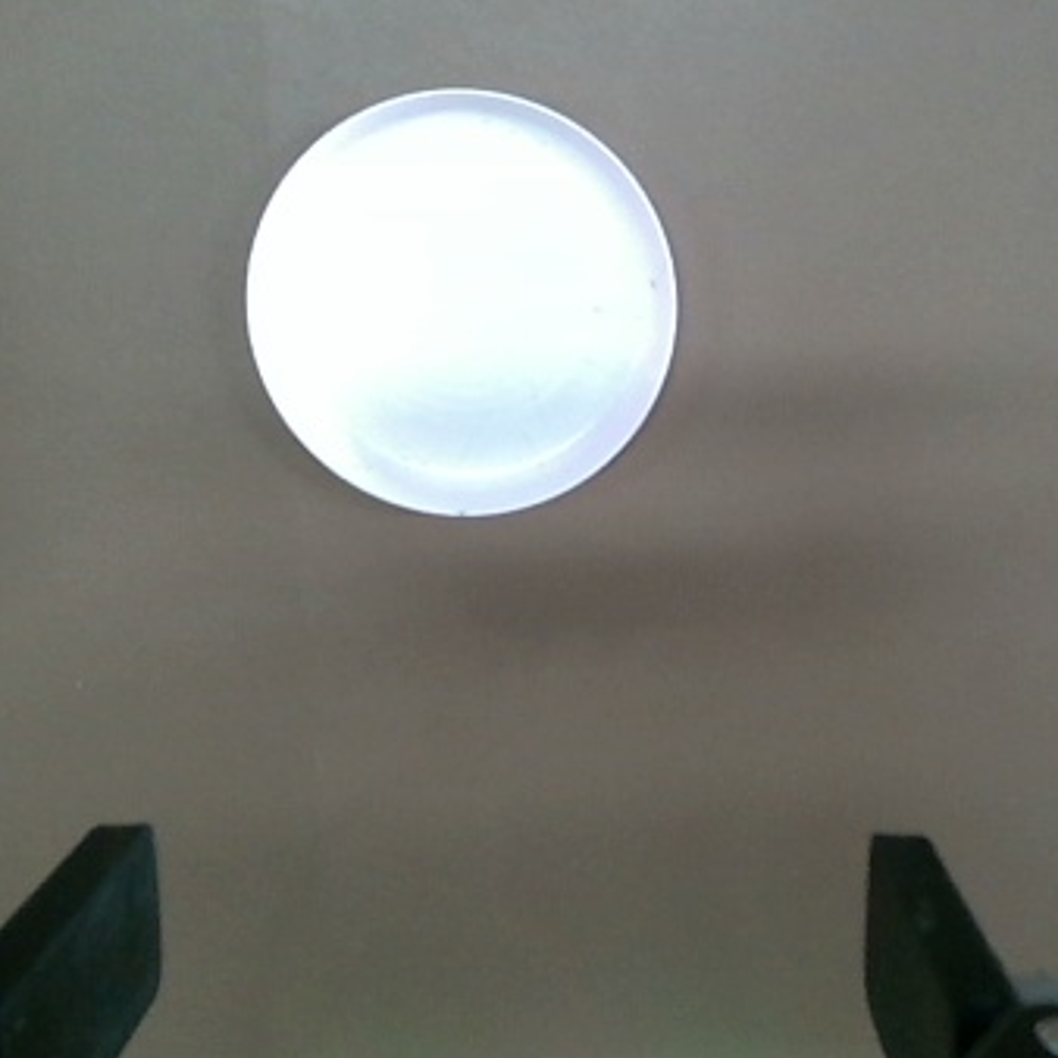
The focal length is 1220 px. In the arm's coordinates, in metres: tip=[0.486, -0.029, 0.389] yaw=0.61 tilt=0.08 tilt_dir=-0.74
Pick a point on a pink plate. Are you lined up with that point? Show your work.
Pink plate: at (464, 298)
Going straight down, the gripper lands at: (557, 389)
Error right in the image ≈ -0.041 m
Error up in the image ≈ 0.041 m
Image right, in the arm's axes = (cos(yaw), sin(yaw)) = (cos(0.61), sin(0.61)) = (0.820, 0.573)
Image up, in the arm's axes = (-sin(yaw), cos(yaw)) = (-0.573, 0.820)
Move = error right * image right + error up * image up = -0.041 * (0.820, 0.573) + 0.041 * (-0.573, 0.820) = (-0.057, 0.010) m
Target = tip + move = (0.486, -0.029) + (-0.057, 0.010) = (0.429, -0.019) m
Length of the move = sqrt((-0.057)^2 + 0.010^2) = 0.058 m
Lined up (within 0.02 m)? 0.058 >= 0.02, so no
